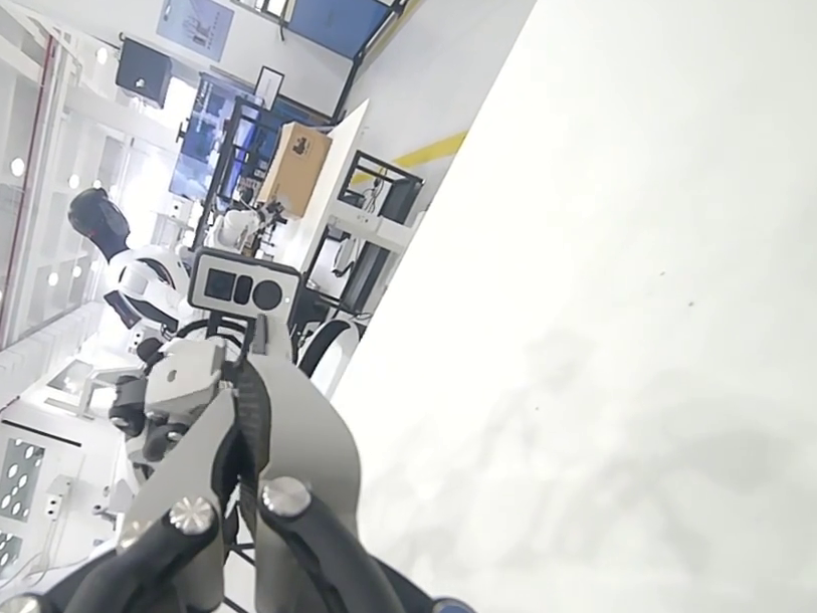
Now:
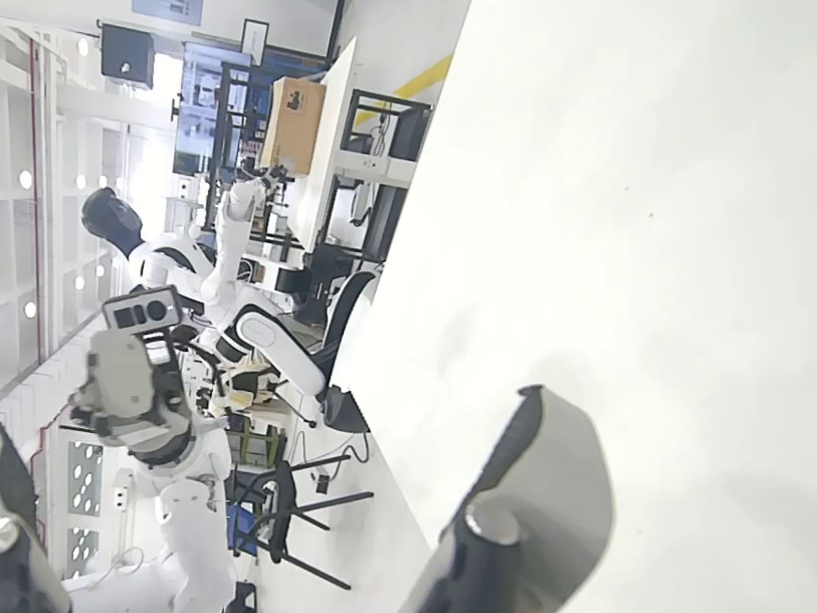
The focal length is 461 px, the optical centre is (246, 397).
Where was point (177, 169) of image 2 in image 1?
[173, 189]
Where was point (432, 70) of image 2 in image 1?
[430, 148]
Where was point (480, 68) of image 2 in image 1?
[498, 140]
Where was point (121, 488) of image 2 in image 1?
[55, 496]
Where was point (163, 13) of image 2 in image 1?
[186, 42]
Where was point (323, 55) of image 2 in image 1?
[329, 115]
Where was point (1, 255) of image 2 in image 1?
out of view
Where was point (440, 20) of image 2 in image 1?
[442, 106]
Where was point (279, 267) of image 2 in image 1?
hidden
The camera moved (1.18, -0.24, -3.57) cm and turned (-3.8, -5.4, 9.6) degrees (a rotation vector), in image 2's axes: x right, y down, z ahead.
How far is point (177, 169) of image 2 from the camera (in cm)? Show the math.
Match in image 1: (173, 189)
Lens distortion: small
Without the rotation = (173, 189) rotated by (3.8, 5.4, -9.6) degrees = (179, 166)
Disparity in y = 166 − 169 = -3 px, too small to triangulate
Depth ≈ 476.2 cm
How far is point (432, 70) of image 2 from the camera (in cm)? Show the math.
Match in image 1: (430, 148)
Lens distortion: small
Without the rotation = (430, 148) rotated by (3.8, 5.4, -9.6) degrees = (440, 62)
Disparity in x = 440 − 432 = 8 px, too small to triangulate
Depth ≈ 206.9 cm
